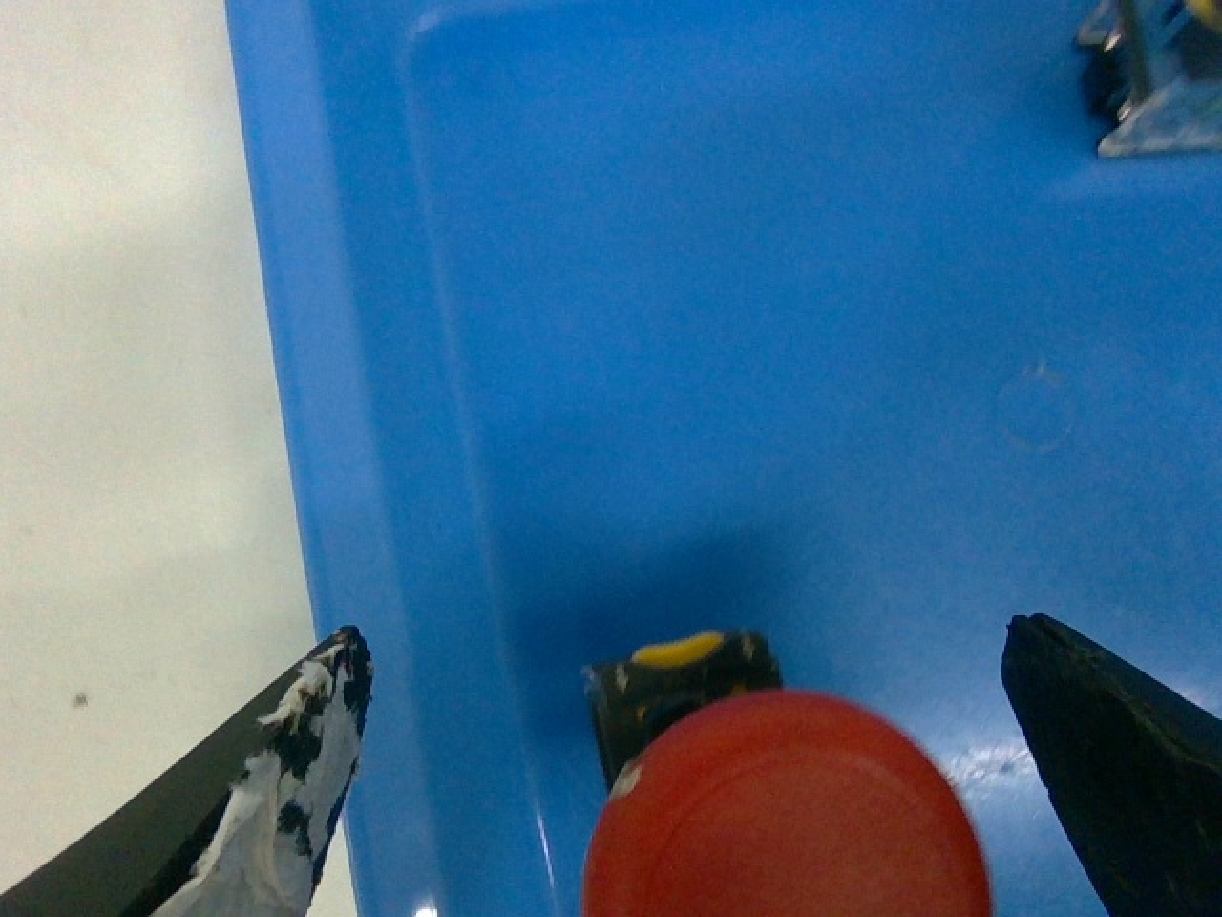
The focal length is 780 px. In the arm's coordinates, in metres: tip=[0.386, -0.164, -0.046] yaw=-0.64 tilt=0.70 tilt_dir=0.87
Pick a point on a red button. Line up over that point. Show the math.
Red button: at (783, 803)
Where the gripper would land: (695, 657)
Offset right in the picture ≈ 0.003 m
Offset up in the picture ≈ -0.010 m
Picture right, in the arm's axes = (cos(yaw), sin(yaw)) = (cos(-0.64), sin(-0.64)) = (0.802, -0.597)
Picture up, in the arm's axes = (-sin(yaw), cos(yaw)) = (0.597, 0.802)
Move = offset right · picture right + offset up · picture up = 0.003 · (0.802, -0.597) + (-0.010) · (0.597, 0.802) = (-0.004, -0.010) m
Target = tip + move = (0.386, -0.164) + (-0.004, -0.010) = (0.382, -0.174) m
Distance to move = √((-0.004)² + (-0.010)²) = 0.011 m
Lined up before the move (within 0.02 m)? 0.011 < 0.02, so yes
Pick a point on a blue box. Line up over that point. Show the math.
Blue box: at (766, 316)
Where the gripper would land: (695, 657)
Offset right in the picture ≈ 0.022 m
Offset up in the picture ≈ 0.063 m
Picture right, in the arm's axes = (cos(yaw), sin(yaw)) = (cos(-0.64), sin(-0.64)) = (0.802, -0.597)
Picture up, in the arm's axes = (-sin(yaw), cos(yaw)) = (0.597, 0.802)
Move = offset right · picture right + offset up · picture up = 0.022 · (0.802, -0.597) + 0.063 · (0.597, 0.802) = (0.055, 0.037) m
Target = tip + move = (0.386, -0.164) + (0.055, 0.037) = (0.441, -0.127) m
Distance to move = √(0.055² + 0.037²) = 0.066 m
Lined up before the move (within 0.02 m)? 0.066 ≥ 0.02, so no
